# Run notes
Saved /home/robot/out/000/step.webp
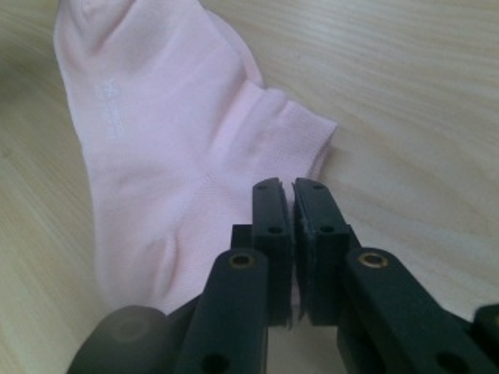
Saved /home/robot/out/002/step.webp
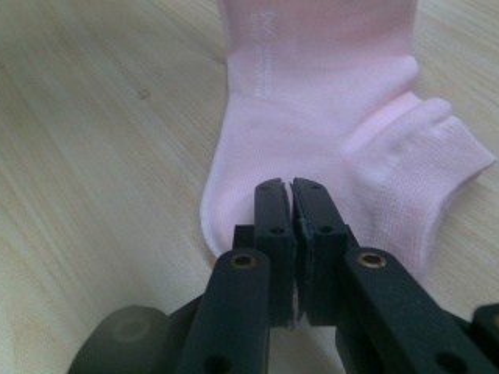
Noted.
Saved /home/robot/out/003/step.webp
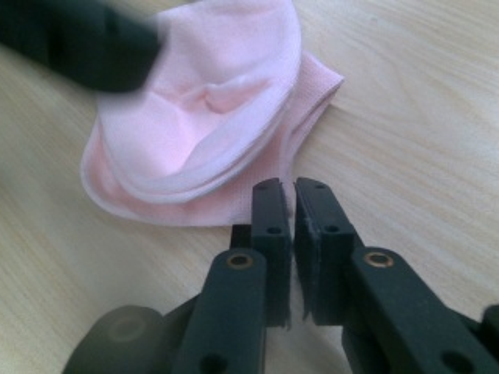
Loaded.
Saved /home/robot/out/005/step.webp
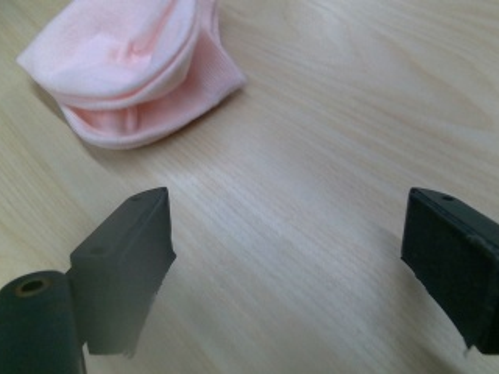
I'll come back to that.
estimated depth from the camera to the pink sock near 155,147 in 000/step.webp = 15.2cm
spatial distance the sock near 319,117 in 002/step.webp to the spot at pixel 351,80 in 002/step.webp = 2.7cm
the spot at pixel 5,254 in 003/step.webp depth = 11.8cm
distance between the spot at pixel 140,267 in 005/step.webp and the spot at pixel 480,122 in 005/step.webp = 13.6cm
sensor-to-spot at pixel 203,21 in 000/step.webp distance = 17.8cm
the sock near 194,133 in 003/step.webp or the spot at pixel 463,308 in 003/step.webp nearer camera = the spot at pixel 463,308 in 003/step.webp
